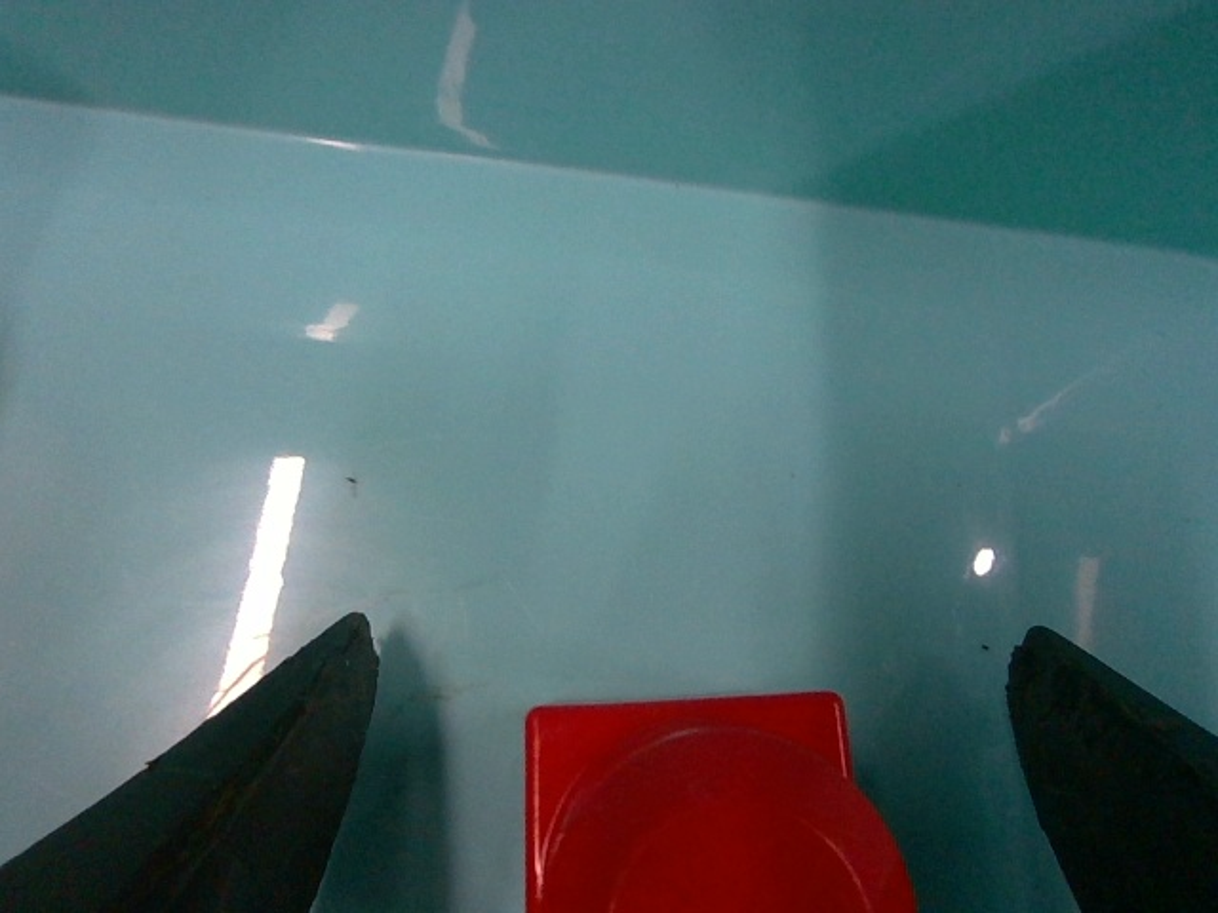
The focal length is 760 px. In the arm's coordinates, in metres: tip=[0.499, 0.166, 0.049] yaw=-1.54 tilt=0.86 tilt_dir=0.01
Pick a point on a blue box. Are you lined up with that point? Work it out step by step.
Blue box: pixel (611, 383)
Where the gripper would land if lowered straight down: (688, 651)
Gap right in the image ~ -0.011 m
Gap up in the image ~ 0.040 m
Image right, in the arm's axes = (cos(yaw), sin(yaw)) = (cos(-1.54), sin(-1.54)) = (0.031, -1.000)
Image up, in the arm's axes = (-sin(yaw), cos(yaw)) = (1.000, 0.031)
Move = gap right * image right + gap up * image up = -0.011 * (0.031, -1.000) + 0.040 * (1.000, 0.031) = (0.040, 0.012) m
Target = tip + move = (0.499, 0.166) + (0.040, 0.012) = (0.539, 0.178) m
Length of the move = sqrt(0.040**2 + 0.012**2) = 0.042 m
Lined up (within 0.02 m)? 0.042 >= 0.02, so no
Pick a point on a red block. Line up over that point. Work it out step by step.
Red block: pixel (695, 811)
Where the gripper would land if lowered straight down: (688, 651)
Gap right in the image ~ -0.003 m
Gap up in the image ~ -0.017 m
Image right, in the arm's axes = (cos(yaw), sin(yaw)) = (cos(-1.54), sin(-1.54)) = (0.031, -1.000)
Image up, in the arm's axes = (-sin(yaw), cos(yaw)) = (1.000, 0.031)
Move = gap right * image right + gap up * image up = -0.003 * (0.031, -1.000) + (-0.017) * (1.000, 0.031) = (-0.017, 0.002) m
Target = tip + move = (0.499, 0.166) + (-0.017, 0.002) = (0.482, 0.168) m
Length of the move = sqrt((-0.017)**2 + 0.002**2) = 0.017 m
Lined up already (within 0.02 m)? 0.017 < 0.02, so yes
